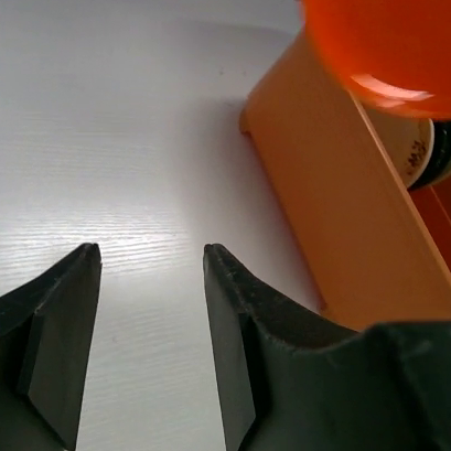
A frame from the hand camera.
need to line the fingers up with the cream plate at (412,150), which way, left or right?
Right

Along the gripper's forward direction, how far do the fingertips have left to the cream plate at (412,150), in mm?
254 millimeters

